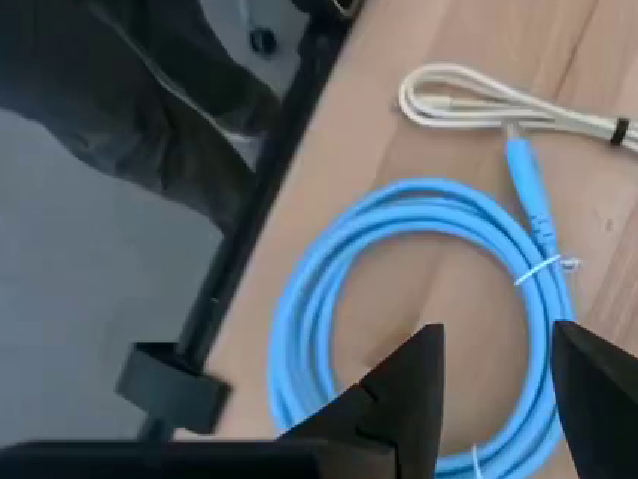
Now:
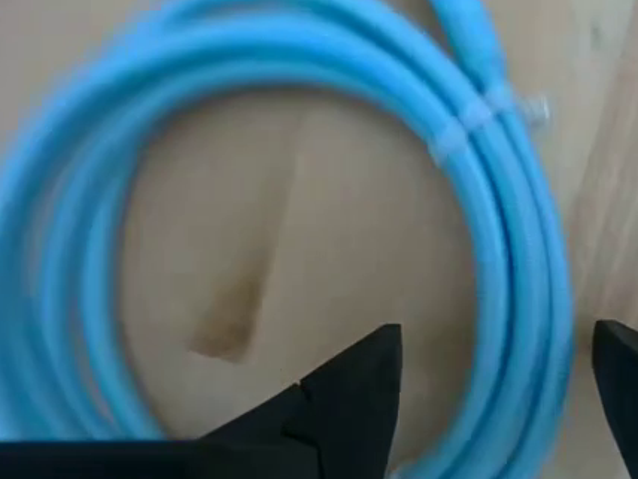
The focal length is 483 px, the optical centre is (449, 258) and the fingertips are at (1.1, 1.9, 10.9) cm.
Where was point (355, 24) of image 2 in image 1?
[479, 210]
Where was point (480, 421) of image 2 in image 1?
[519, 427]
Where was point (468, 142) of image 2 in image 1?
[532, 276]
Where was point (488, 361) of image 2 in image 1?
[529, 391]
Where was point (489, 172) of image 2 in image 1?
[541, 292]
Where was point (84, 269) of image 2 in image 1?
[323, 313]
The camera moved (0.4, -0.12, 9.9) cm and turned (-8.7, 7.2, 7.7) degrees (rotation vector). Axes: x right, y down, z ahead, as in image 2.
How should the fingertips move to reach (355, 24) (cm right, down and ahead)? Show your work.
In image 1: (479, 210)
Lens distortion: small
Corrected for the turn = (479, 210) rotated by (8.7, -7.2, -7.7) degrees = (406, 135)
Disparity in y = 135 - 24 = 111 px
Pixels from centre = 135 - 258 = -123 px
Depth = (focal length * move down - pixels from centre * move ahead) / disparity = (483 * (-0.12) - (-123) * 9.9) / 111 = (-57.96 - (-1217.7)) / 111 = 1159.74 / 111 = 10.4 cm
Right of the camera = (x - centre x) * depth / focal length = (355 - 449) * 10.4 / 483 = -2.0 cm
Down from the camera = (y - centre y) * depth / focal length = (24 - 258) * 10.4 / 483 = -5.0 cm
From the fingertips = (right, down, depth) - fingertips = (-2.0, -5.0, 10.4) - (1.1, 1.9, 10.9) = (-3.1, -6.9, -0.5) cm
Between the fingers? no
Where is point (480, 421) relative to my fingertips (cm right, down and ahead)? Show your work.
In image 1: (519, 427)
Lens distortion: small
Corrected for the turn = (519, 427) rotated by (8.7, -7.2, -7.7) degrees = (472, 341)
Disparity in y = 341 - 421 = -80 px
Pixels from centre = 341 - 258 = 83 px
Depth = (focal length * move down - pixels from centre * move ahead) / disparity = (483 * (-0.12) - 83 * 9.9) / (-80) = (-57.96 - 821.7) / (-80) = -879.66 / (-80) = 11.0 cm
Right of the camera = (x - centre x) * depth / focal length = (480 - 449) * 11.0 / 483 = 0.7 cm
Down from the camera = (y - centre y) * depth / focal length = (421 - 258) * 11.0 / 483 = 3.7 cm
From the fingertips = (right, down, depth) - fingertips = (0.7, 3.7, 11.0) - (1.1, 1.9, 10.9) = (-0.4, 1.8, 0.1) cm
Between the fingers? maybe
